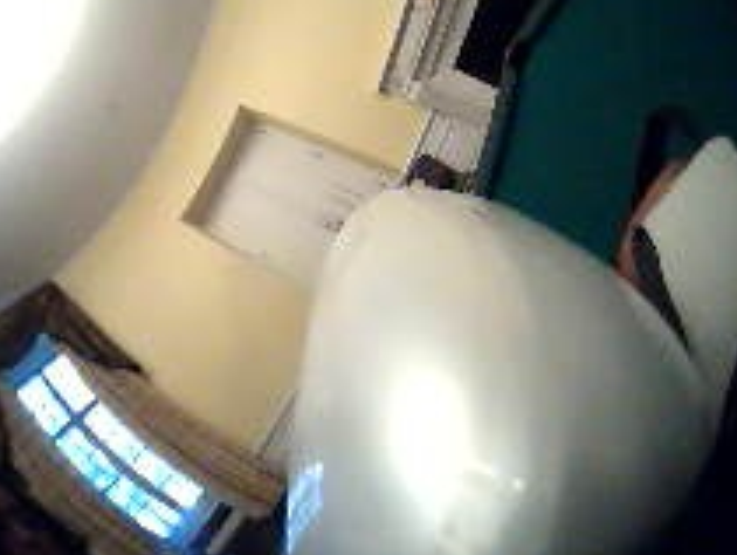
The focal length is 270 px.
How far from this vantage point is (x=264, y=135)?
281.7 cm

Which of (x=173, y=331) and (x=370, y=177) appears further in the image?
(x=370, y=177)

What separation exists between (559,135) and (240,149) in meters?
3.344

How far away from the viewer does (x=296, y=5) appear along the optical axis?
195.9 cm

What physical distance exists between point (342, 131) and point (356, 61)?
80.4cm

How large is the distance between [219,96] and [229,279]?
7.276 ft

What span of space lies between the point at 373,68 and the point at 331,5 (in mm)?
925

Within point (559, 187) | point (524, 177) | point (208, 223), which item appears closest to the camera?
point (559, 187)

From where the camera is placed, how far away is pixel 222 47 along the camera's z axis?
221.4 cm

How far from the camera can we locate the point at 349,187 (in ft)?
9.255

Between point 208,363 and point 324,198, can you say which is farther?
point 324,198

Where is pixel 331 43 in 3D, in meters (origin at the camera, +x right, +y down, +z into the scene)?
(-0.298, -2.451, 2.169)

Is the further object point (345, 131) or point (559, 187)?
point (345, 131)

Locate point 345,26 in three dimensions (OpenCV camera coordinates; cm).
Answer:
(-12.6, -260.2, 206.1)

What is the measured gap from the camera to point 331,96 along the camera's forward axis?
2.383 meters

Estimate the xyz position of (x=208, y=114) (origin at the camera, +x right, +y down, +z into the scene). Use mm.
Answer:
(-1887, -1895, 2465)

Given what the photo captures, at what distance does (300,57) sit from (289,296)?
8.467 feet

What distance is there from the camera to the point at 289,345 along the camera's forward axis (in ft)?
7.818

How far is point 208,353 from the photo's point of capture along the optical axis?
85.74 inches

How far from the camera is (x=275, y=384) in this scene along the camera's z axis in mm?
2246

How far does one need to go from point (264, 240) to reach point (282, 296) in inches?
30.28

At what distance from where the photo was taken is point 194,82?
2368mm

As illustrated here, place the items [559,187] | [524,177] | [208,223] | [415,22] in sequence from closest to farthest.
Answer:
[559,187]
[524,177]
[415,22]
[208,223]
